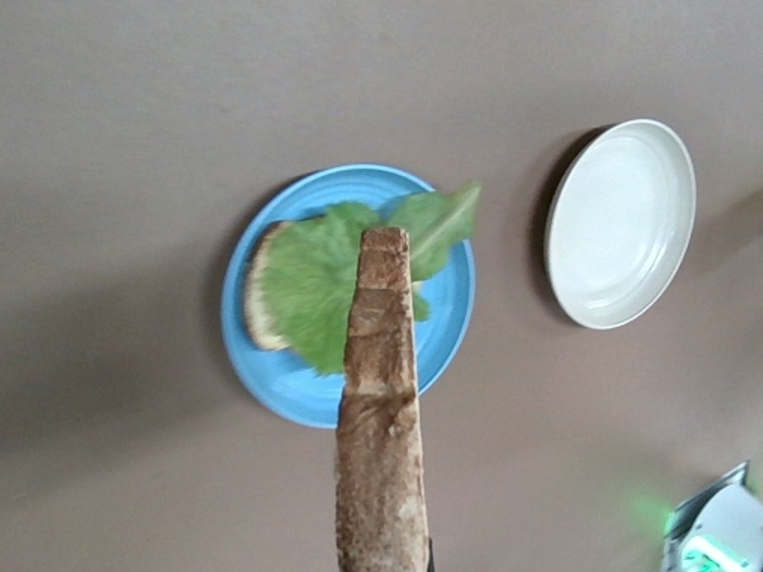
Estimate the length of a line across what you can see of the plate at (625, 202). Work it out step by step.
Actual span ≈ 19.7 cm
Edge pixels: (594, 327), (646, 119)
Span in the image = sqrt((646 - 594)^2 + (327 - 119)^2) = 214 px
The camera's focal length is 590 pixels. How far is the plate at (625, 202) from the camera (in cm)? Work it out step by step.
Distance = focal length * actual span / span in the image = 590 * 19.7 / 214 = 54.3 cm
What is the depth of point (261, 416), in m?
0.444
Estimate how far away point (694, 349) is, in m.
0.735
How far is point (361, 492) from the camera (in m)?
0.120
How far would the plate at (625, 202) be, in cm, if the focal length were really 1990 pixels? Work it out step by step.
Distance = focal length * actual span / span in the image = 1990 * 19.7 / 214 = 183.2 cm
